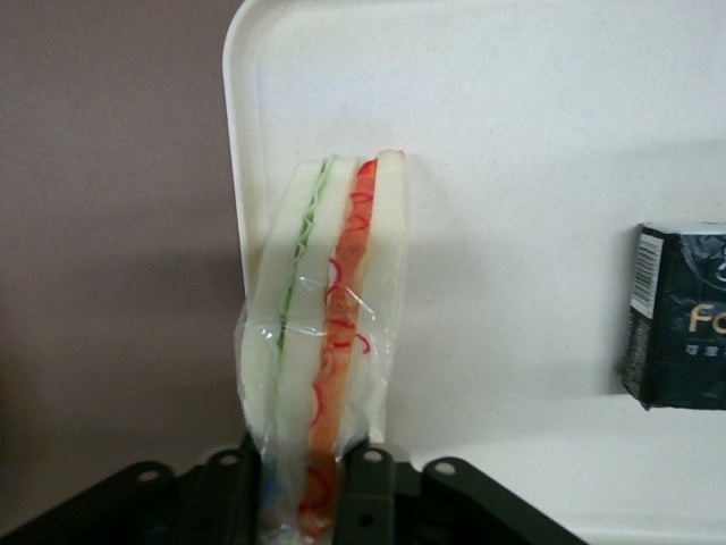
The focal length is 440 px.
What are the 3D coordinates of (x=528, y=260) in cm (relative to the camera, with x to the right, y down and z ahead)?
(7.2, -0.8, 19.4)

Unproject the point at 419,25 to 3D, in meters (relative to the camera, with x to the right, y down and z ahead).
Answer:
(0.022, -0.103, 0.178)

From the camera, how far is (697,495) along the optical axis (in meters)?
0.21

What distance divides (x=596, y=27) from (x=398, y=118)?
0.08m

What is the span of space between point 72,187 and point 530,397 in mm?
242

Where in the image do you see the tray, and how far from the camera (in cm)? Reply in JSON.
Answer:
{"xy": [533, 102], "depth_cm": 18.0}

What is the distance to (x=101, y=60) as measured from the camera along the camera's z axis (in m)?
0.20

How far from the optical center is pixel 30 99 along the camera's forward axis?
0.20 metres

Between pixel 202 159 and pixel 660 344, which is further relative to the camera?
pixel 202 159

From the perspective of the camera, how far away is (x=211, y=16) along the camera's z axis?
0.19 meters

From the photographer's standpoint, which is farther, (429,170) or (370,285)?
(429,170)

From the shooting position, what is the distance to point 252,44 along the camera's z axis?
185 mm

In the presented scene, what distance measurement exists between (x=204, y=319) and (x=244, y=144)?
3.46 inches

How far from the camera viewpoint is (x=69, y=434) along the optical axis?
24.5 cm

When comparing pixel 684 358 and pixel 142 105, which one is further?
pixel 142 105

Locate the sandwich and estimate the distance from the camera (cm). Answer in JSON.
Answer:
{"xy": [330, 308], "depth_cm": 13.5}

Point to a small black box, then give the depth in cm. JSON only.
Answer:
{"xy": [681, 329], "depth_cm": 16.7}

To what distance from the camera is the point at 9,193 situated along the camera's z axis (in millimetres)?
216

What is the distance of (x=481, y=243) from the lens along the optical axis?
0.639ft

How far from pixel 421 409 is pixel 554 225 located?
106mm
